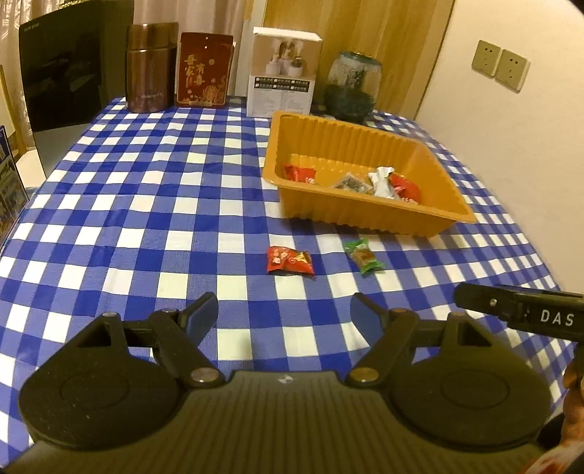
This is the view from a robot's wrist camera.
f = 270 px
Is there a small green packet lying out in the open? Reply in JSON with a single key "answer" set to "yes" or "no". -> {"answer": "yes"}
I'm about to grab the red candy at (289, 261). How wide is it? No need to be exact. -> 1 in
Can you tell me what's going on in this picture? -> A black gripper reaches over a table with a blue and white checked cloth, where two small wrapped packets lie near an orange bin holding more packets, with containers lined up at the back.
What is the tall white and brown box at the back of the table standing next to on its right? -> It is standing next to a see-through jar with dark contents.
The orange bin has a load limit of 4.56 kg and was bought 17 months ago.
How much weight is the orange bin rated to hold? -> The orange bin is rated to hold 4.56 kg.
